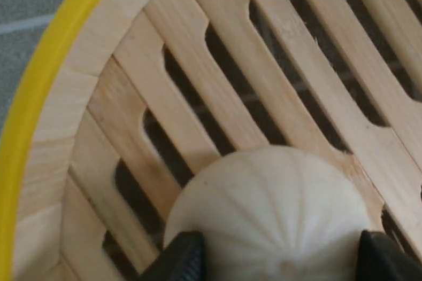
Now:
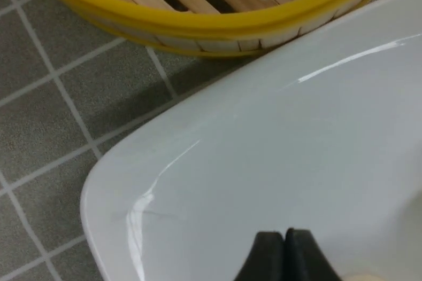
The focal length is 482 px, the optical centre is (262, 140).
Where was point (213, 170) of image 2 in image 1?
out of view
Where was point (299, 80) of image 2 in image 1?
out of view
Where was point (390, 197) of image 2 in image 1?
out of view
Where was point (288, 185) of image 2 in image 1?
out of view
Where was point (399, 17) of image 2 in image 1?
out of view
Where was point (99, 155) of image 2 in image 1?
out of view
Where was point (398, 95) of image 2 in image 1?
out of view
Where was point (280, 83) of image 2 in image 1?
out of view
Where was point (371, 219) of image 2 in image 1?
out of view
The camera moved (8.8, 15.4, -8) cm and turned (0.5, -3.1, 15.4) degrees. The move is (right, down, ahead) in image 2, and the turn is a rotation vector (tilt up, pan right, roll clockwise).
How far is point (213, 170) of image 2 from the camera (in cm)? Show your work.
In image 1: out of view, so can't triangulate
Estimated depth ≈ 24.2 cm
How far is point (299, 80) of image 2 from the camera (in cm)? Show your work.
In image 1: out of view, so can't triangulate
Estimated depth ≈ 24.0 cm
